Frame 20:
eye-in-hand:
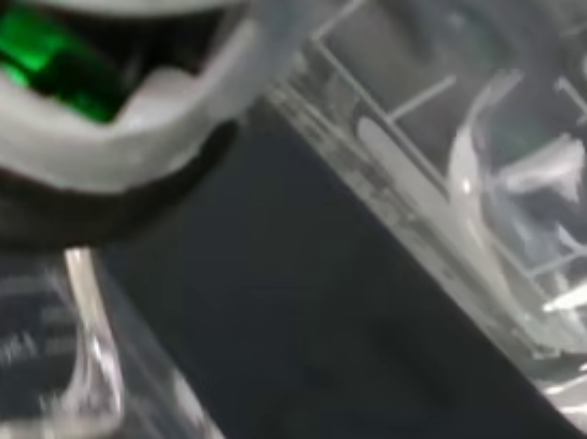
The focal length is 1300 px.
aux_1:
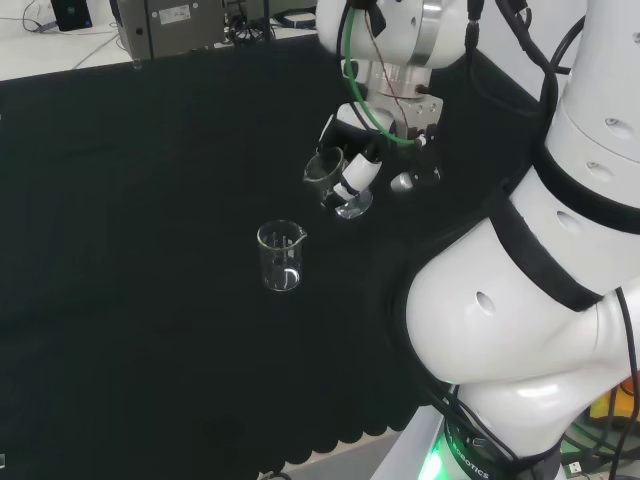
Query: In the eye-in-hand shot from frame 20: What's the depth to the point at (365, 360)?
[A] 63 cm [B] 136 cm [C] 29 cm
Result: C
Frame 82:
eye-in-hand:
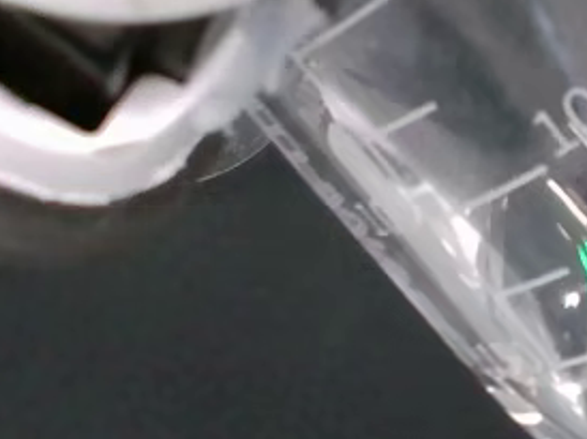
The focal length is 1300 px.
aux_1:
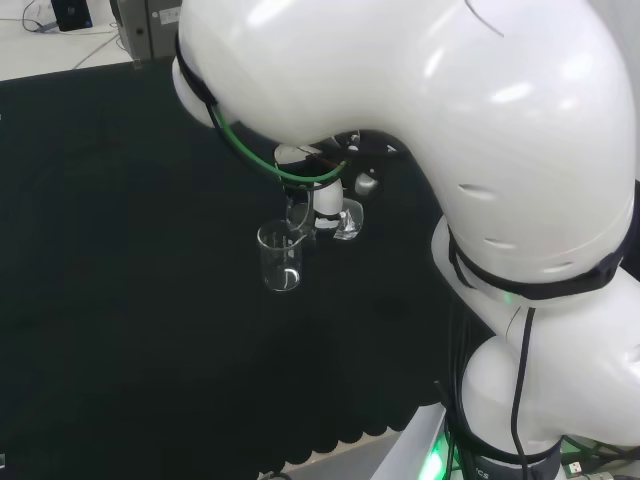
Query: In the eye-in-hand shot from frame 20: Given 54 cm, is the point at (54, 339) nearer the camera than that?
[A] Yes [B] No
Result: A
